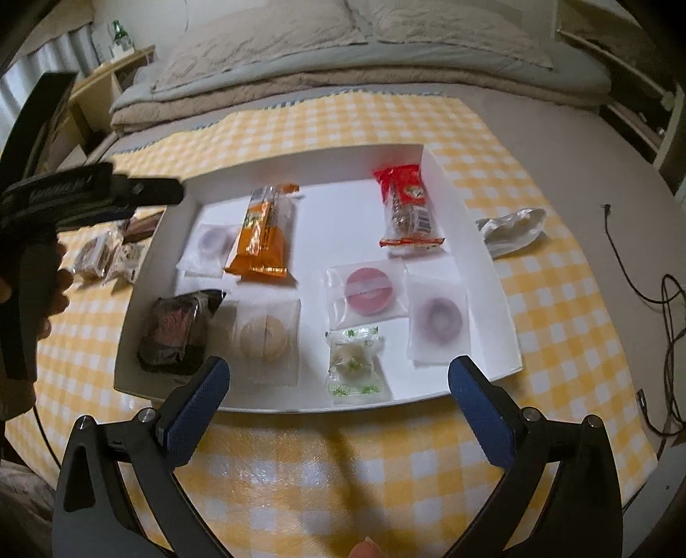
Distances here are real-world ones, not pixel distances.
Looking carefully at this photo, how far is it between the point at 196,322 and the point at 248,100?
684mm

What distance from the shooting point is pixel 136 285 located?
20.0 centimetres

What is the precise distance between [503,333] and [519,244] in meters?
0.126

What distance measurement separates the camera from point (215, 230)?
286 mm

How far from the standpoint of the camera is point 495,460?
0.061 m

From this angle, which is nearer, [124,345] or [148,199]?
[148,199]

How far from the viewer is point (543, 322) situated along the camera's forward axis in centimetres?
19.3

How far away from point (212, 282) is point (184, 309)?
0.057 meters

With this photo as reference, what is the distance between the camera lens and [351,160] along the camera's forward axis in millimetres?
289

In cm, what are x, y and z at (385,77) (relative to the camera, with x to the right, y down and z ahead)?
(13.0, -56.6, 55.9)

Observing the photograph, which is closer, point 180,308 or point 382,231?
point 180,308

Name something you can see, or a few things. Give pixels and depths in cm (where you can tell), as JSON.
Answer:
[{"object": "white box", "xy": [462, 236], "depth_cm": 22.0}, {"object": "dark wrapped cake", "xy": [176, 326], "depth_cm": 19.0}, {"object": "orange pack", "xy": [262, 232], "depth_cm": 24.0}, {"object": "green-leaf sweet", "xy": [354, 361], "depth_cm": 19.5}, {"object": "red pack", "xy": [407, 210], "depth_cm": 23.7}, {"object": "crumpled clear wrapper", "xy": [510, 230]}]

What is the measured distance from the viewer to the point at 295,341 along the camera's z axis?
8.38 inches

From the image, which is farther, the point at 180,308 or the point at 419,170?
the point at 419,170

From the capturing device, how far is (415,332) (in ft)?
0.674

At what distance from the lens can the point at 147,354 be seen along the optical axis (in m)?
0.178

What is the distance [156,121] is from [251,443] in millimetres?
907

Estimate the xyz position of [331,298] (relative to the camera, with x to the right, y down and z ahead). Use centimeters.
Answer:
(-0.6, 1.3, 23.0)
